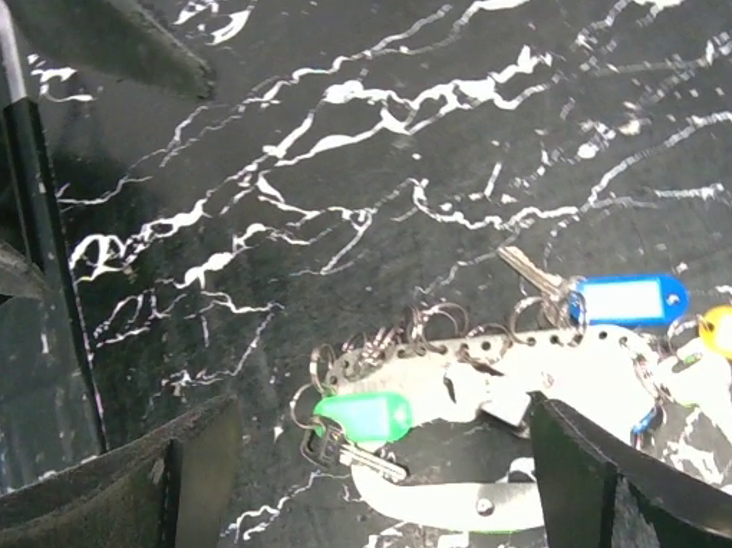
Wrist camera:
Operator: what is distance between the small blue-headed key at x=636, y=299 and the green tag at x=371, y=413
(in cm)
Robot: 12.7 centimetres
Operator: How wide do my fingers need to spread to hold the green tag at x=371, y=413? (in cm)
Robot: 2.2 centimetres
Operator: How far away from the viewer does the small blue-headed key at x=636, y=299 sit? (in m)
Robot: 0.266 metres
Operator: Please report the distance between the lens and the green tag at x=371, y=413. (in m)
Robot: 0.285 metres
